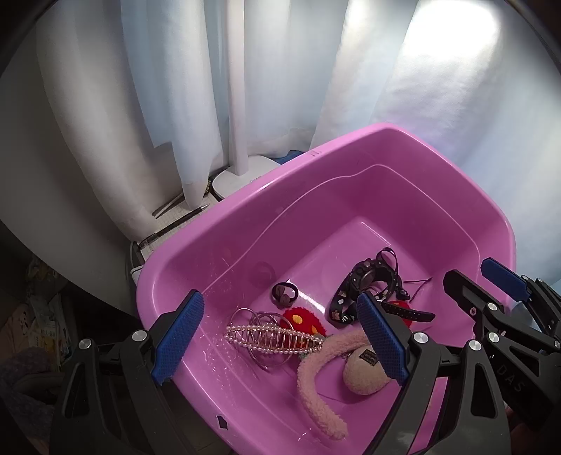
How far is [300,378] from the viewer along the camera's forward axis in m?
0.191

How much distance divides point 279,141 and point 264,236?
29.2 centimetres

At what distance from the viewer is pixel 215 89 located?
262 millimetres

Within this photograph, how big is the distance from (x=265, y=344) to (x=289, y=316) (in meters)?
0.048

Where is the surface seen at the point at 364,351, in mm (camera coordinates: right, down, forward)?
(104, 145, 224)

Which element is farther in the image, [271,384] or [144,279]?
[271,384]

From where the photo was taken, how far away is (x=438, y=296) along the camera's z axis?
10.13 inches

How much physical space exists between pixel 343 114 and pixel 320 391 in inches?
16.56

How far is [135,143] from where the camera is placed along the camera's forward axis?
255 millimetres

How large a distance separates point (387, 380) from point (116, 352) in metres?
0.263

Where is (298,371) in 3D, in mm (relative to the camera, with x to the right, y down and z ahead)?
(19, 150, 202)

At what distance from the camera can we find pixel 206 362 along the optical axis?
0.116 m

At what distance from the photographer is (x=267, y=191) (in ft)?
0.533

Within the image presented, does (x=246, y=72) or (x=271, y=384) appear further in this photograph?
(x=246, y=72)

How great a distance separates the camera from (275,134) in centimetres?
39.3

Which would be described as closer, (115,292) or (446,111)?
(446,111)

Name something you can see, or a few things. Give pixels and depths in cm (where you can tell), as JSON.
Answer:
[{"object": "dark hair tie", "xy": [285, 294]}, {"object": "fluffy pink headband", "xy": [312, 394], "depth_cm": 16.6}, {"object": "beige pompom", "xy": [365, 368], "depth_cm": 20.4}, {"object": "pink plastic tub", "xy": [351, 147], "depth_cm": 21.1}, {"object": "pearl hair clip", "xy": [274, 338], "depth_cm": 23.5}, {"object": "black watch", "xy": [368, 277], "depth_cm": 27.6}]

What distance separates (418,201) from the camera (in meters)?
0.273
